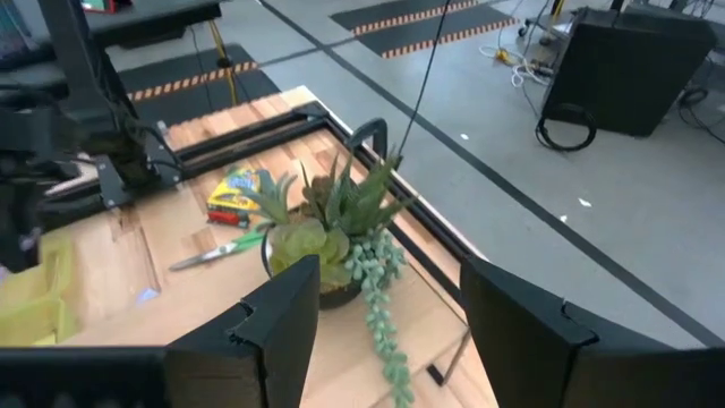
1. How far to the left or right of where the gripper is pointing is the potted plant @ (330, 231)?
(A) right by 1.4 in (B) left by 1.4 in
B
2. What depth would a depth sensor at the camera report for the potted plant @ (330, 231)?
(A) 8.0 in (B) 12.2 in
B
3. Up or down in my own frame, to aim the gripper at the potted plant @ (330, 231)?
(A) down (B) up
A
